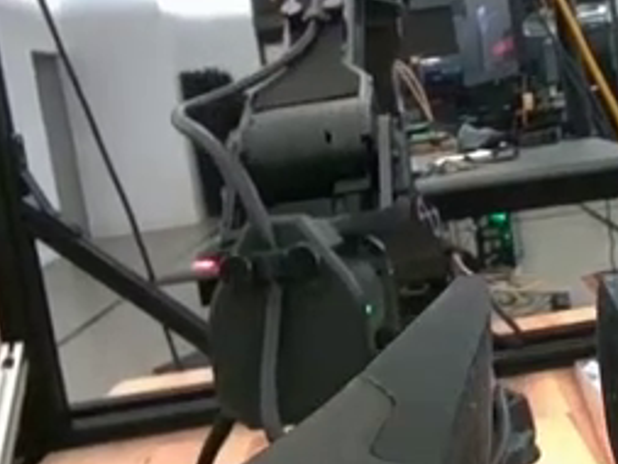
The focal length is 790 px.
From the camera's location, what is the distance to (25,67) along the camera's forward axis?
505.4cm

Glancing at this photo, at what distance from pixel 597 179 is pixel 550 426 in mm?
658

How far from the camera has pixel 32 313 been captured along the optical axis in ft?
2.62

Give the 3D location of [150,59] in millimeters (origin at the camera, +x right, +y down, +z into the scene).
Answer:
(-983, -1114, 5328)

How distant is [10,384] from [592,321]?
1.816 ft

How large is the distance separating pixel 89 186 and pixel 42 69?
0.79 m

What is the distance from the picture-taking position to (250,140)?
385 millimetres

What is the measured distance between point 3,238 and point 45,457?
202mm

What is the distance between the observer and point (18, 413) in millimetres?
768

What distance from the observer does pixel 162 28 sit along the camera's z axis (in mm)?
5294

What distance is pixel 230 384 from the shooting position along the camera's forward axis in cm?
30.2

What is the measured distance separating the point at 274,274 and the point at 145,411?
0.57 m

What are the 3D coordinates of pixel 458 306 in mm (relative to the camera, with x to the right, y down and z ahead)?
(18, 9, 96)

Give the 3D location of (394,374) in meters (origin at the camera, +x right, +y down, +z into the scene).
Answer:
(0.009, 0.014, 0.079)

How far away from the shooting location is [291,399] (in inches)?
11.74

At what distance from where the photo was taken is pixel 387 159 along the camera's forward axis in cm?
37.0

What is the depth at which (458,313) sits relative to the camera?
9.3 cm
